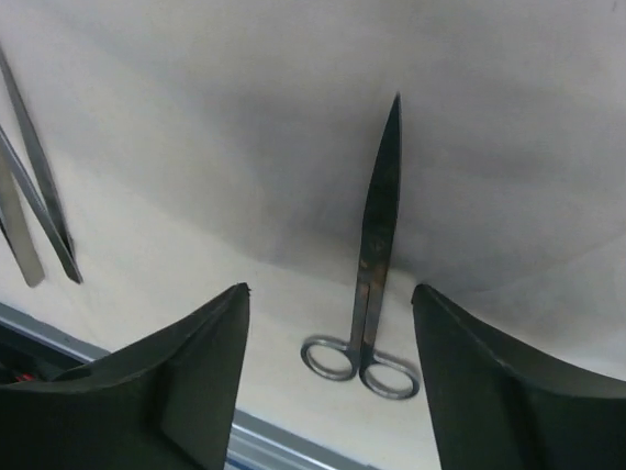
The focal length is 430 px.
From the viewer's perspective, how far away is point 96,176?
0.581 feet

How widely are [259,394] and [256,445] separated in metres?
0.081

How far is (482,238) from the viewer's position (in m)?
0.125

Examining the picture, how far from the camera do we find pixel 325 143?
0.126 m

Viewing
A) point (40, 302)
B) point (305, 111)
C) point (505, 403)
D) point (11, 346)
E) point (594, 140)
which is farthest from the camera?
point (11, 346)

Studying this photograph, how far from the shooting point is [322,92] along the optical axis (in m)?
0.117

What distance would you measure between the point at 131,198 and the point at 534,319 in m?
0.156

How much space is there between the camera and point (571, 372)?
2.81 inches

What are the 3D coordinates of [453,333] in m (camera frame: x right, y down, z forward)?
(0.033, 0.023, 0.101)

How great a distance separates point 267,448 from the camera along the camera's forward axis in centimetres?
29.3

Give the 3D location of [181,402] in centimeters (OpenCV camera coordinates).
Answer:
(-2.6, 3.3, 8.6)

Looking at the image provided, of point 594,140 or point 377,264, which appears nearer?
point 594,140

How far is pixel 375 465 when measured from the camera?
0.244 metres

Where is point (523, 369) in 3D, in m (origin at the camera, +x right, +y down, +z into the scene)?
(0.037, 0.024, 0.074)

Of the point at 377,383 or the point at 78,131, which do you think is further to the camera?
the point at 377,383

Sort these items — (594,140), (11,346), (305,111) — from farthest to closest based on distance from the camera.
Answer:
(11,346) → (305,111) → (594,140)

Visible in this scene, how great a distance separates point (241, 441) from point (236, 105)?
255 millimetres

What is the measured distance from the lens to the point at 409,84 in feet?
0.349

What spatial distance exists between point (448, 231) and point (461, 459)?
0.062 meters

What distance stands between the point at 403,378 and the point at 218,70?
0.138m

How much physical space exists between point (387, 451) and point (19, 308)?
10.13 inches

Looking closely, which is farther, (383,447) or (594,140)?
(383,447)

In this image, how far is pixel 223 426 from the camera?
0.116 metres
